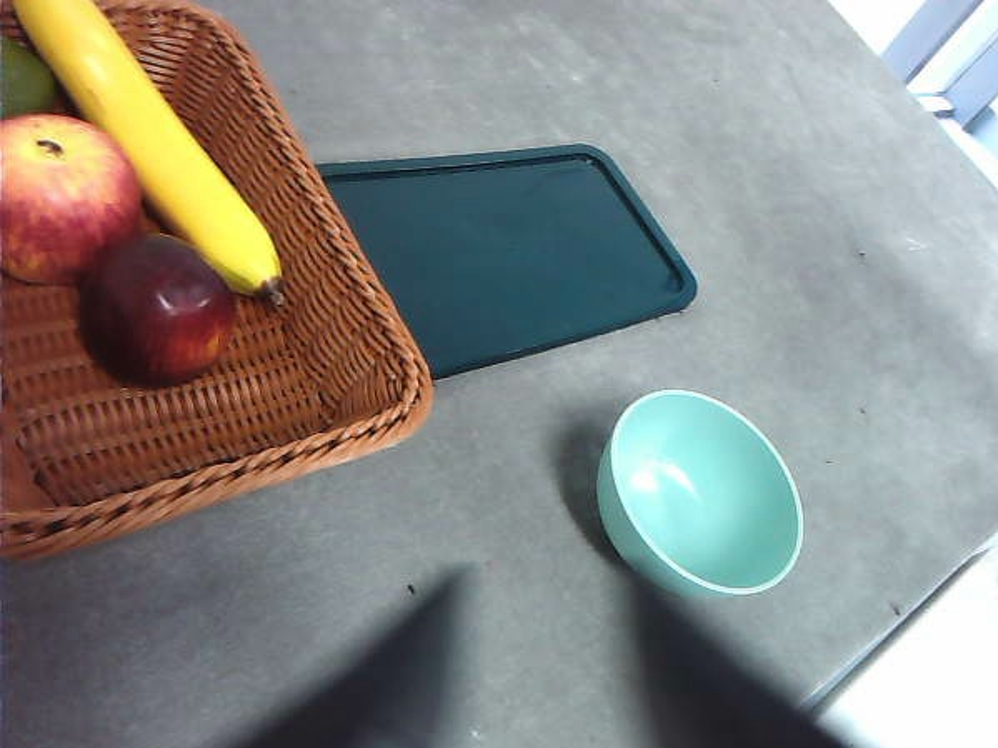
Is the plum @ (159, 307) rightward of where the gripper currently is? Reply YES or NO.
NO
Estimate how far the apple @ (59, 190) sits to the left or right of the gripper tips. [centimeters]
left by 20.5 centimetres
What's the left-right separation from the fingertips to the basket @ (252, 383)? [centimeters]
left by 14.8 centimetres
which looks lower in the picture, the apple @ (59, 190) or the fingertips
the fingertips
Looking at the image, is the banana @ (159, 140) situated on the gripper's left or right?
left
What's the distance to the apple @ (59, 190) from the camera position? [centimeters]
31.9 centimetres
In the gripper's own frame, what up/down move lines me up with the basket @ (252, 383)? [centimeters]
down by 5.4 centimetres
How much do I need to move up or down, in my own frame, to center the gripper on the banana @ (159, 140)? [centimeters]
up by 6.0 centimetres
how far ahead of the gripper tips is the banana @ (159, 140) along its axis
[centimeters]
29.4 centimetres
